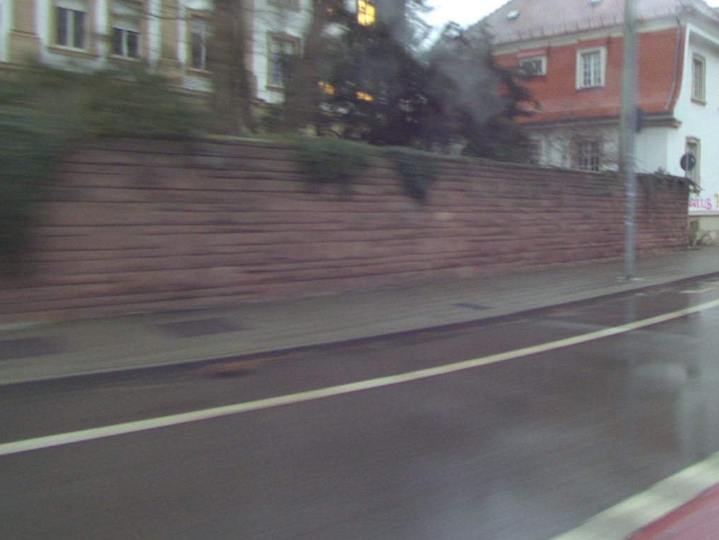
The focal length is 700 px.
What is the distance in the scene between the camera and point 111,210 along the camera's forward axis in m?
9.77

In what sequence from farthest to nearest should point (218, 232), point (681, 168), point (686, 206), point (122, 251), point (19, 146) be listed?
1. point (681, 168)
2. point (686, 206)
3. point (218, 232)
4. point (122, 251)
5. point (19, 146)

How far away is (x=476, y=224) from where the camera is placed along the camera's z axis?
14.2m

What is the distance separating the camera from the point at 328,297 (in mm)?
11279

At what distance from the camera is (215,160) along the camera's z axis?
10.5m

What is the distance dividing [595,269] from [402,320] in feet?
25.7

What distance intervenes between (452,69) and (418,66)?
445cm

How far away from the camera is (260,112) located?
58.4 feet

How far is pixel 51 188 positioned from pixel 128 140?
3.53 feet

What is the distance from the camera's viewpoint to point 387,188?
41.0 ft

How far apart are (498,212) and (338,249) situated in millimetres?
4487

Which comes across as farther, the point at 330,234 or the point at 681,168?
the point at 681,168

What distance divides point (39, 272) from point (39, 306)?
1.36 feet

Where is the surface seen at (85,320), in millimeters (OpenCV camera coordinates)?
(-3363, 581, 9519)

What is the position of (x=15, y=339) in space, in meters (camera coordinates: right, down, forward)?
(-3.66, 0.70, 8.36)

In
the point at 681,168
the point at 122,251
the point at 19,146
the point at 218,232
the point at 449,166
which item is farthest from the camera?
the point at 681,168

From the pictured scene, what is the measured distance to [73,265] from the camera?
31.5 ft

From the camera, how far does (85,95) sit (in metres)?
10.8

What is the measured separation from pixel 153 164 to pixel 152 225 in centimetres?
80

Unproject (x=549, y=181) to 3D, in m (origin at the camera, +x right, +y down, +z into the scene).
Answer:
(4.49, -2.00, 16.01)

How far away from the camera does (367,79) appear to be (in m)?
15.9

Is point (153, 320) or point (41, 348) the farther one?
point (153, 320)

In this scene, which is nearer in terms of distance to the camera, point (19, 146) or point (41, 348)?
point (41, 348)
